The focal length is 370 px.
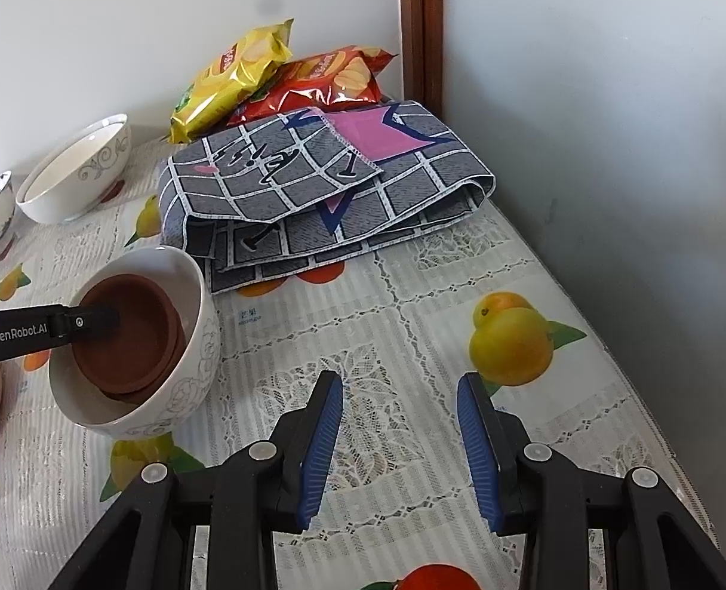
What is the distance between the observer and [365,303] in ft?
0.78

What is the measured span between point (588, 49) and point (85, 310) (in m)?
0.44

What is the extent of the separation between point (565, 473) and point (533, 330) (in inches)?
6.24

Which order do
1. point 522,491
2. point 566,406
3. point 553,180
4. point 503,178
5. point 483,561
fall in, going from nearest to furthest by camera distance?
point 522,491, point 483,561, point 566,406, point 553,180, point 503,178

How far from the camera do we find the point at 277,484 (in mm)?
74

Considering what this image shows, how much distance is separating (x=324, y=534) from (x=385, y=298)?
0.488 ft

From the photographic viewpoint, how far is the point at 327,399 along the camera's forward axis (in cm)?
10.2

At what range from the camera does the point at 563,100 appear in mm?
296

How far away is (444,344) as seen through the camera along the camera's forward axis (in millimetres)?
216

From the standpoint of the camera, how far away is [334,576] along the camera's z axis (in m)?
0.14

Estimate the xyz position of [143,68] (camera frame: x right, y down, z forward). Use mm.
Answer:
(-338, -330, 400)

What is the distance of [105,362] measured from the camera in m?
0.18

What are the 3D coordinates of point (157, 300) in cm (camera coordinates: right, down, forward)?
(-12.3, 0.3, 19.5)

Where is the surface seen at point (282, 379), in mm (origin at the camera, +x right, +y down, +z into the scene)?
(-48, 50, 211)

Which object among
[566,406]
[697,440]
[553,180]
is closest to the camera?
[566,406]

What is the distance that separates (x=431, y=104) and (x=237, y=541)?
623 mm

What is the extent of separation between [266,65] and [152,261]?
0.25 metres

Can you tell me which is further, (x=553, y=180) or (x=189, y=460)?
(x=553, y=180)

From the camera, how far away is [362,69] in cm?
34.2

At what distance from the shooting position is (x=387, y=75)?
0.54 metres

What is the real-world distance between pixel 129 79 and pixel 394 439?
58.8cm

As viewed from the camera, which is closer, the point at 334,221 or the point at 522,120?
the point at 334,221
